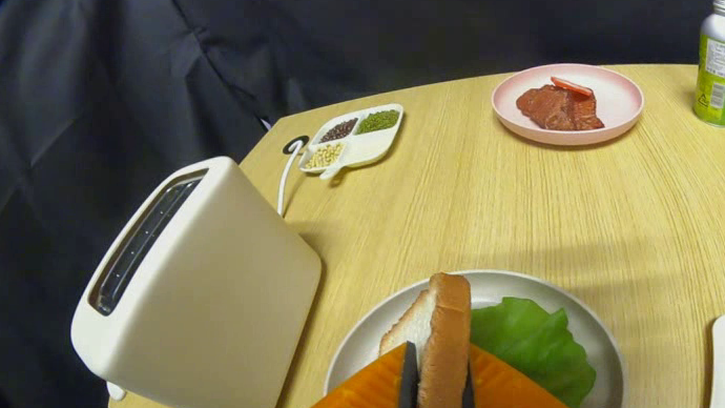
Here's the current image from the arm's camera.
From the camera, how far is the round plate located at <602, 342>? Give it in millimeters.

159 mm, roughly.

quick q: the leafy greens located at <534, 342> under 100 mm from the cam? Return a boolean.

false

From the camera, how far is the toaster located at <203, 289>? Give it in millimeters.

203 mm from the camera.

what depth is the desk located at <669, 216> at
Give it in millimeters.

Close to 213 mm.

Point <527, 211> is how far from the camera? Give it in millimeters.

Somewhere near 294 mm.

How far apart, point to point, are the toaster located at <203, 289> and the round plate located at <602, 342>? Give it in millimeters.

The distance is about 257 mm.

